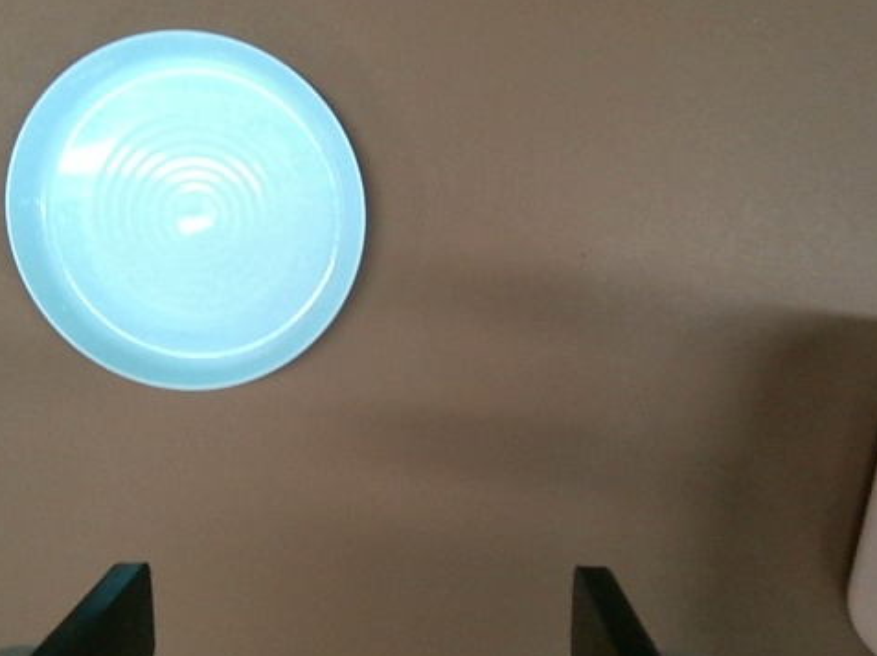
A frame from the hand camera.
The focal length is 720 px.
planar end effector move to the light blue plate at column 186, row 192 (cm; use signs: + is right and up): -11, 12
remaining stroke from the fingertips to the light blue plate (cm): 23
